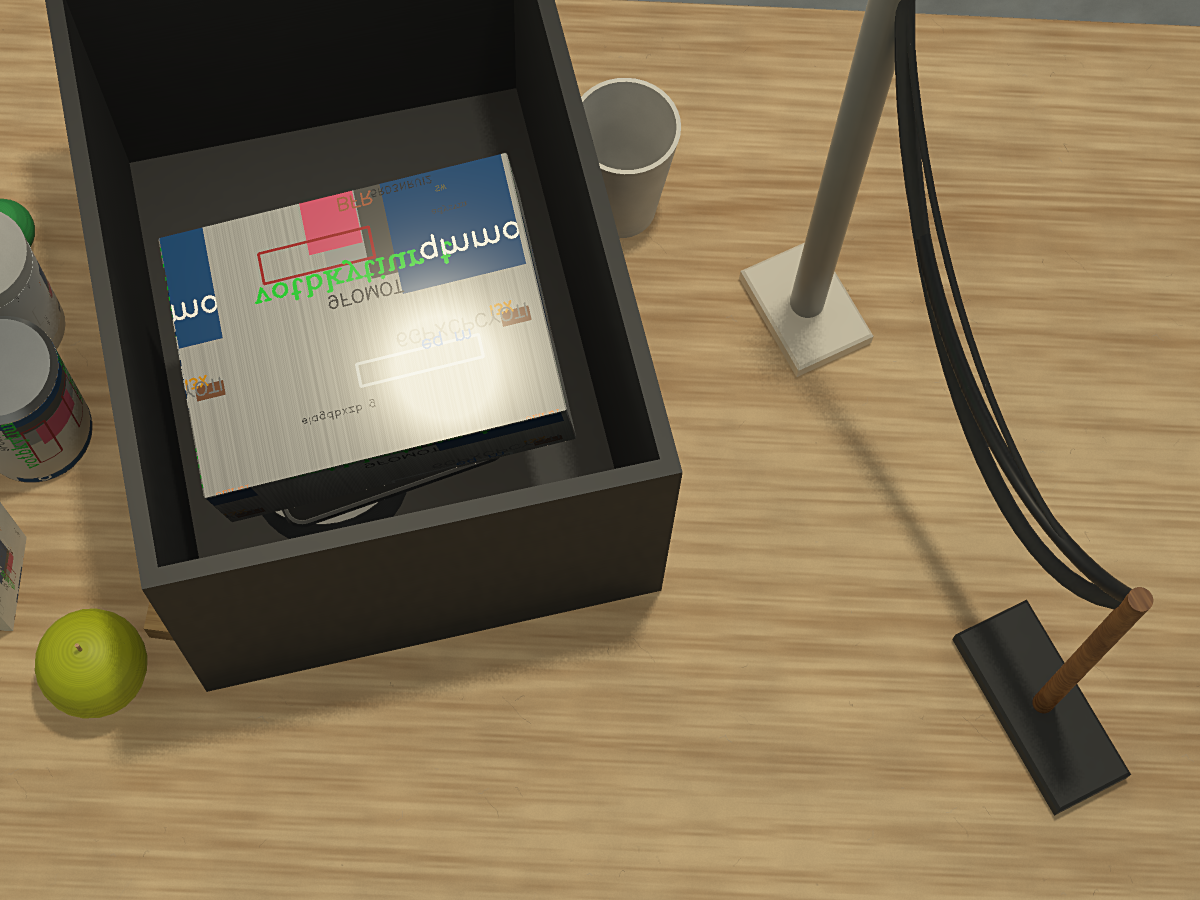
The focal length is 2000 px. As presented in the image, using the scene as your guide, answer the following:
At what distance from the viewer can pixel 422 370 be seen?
1.160m

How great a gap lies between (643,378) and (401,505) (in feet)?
0.866

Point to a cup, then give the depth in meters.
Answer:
(632, 142), 1.382 meters

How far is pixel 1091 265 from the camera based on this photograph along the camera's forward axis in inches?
55.37

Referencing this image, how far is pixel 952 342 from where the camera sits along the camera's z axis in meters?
1.155

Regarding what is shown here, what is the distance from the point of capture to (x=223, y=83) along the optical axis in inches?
53.15

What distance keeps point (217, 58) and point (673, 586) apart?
1.508ft

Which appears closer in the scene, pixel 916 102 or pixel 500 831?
pixel 916 102

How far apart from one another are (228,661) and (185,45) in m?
0.400

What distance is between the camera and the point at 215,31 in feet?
4.242

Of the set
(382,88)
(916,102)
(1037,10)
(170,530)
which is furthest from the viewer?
(1037,10)

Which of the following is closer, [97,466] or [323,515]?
[323,515]

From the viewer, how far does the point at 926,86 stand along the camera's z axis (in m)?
1.456

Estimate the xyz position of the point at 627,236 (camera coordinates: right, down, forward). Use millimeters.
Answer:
(19, -150, 1403)

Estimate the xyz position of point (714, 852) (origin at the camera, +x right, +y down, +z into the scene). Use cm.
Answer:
(7.2, 25.1, 125.1)

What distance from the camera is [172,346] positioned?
136.3 cm

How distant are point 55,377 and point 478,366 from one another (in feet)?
0.918

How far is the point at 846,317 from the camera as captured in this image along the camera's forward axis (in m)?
1.371
